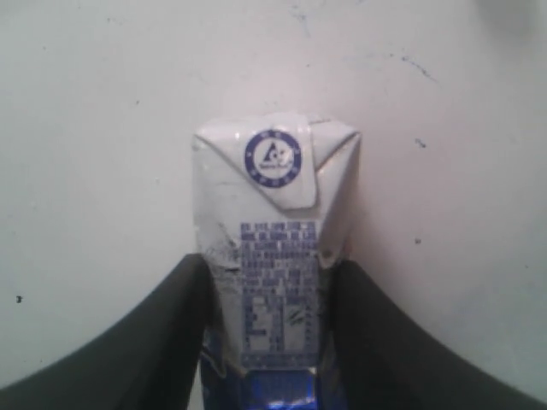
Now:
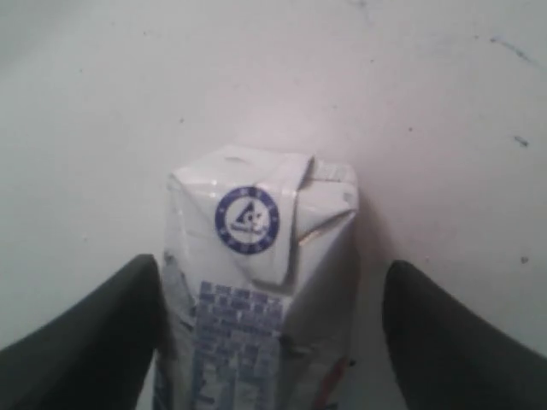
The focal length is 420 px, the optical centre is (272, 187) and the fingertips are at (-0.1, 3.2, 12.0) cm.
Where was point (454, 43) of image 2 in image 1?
[374, 59]
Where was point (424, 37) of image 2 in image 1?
[351, 50]
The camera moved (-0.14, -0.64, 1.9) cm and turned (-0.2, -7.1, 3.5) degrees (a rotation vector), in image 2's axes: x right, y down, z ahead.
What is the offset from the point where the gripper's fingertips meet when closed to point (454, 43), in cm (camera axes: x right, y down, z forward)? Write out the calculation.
In image 1: (374, 59)
Lens distortion: small
Corrected for the turn = (374, 59) rotated by (0.2, 7.1, -3.5) degrees = (423, 45)
Shift in x = 423 − 454 = -31 px
Pixels from centre = 423 − 272 = 151 px
Depth = (focal length × move right − pixels from centre × move ahead) ÷ shift = (420 × (-0.14) − 151 × 1.9) ÷ (-31) = (-58.8 − 286.9) ÷ (-31) = -345.7 ÷ (-31) = 11.2 cm
Right of the camera = (x − centre x) × depth ÷ focal length = (454 − 272) × 11.2 ÷ 420 = 4.9 cm
Down from the camera = (y − centre y) × depth ÷ focal length = (43 − 187) × 11.2 ÷ 420 = -3.8 cm
From the fingertips = (right, down, depth) − fingertips = (4.9, -3.8, 11.2) − (-0.1, 3.2, 12.0) = (5.0, -7.0, -0.8) cm
Between the fingers? no
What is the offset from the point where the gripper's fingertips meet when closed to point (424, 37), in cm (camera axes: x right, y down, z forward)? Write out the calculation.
In image 1: (351, 50)
Lens distortion: small
Corrected for the turn = (351, 50) rotated by (0.2, 7.1, -3.5) degrees = (398, 38)
Shift in x = 398 − 424 = -26 px
Pixels from centre = 398 − 272 = 126 px
Depth = (focal length × move right − pixels from centre × move ahead) ÷ shift = (420 × (-0.14) − 126 × 1.9) ÷ (-26) = (-58.8 − 239.4) ÷ (-26) = -298.2 ÷ (-26) = 11.5 cm
Right of the camera = (x − centre x) × depth ÷ focal length = (424 − 272) × 11.5 ÷ 420 = 4.2 cm
Down from the camera = (y − centre y) × depth ÷ focal length = (37 − 187) × 11.5 ÷ 420 = -4.1 cm
From the fingertips = (right, down, depth) − fingertips = (4.2, -4.1, 11.5) − (-0.1, 3.2, 12.0) = (4.3, -7.3, -0.5) cm
Between the fingers? no
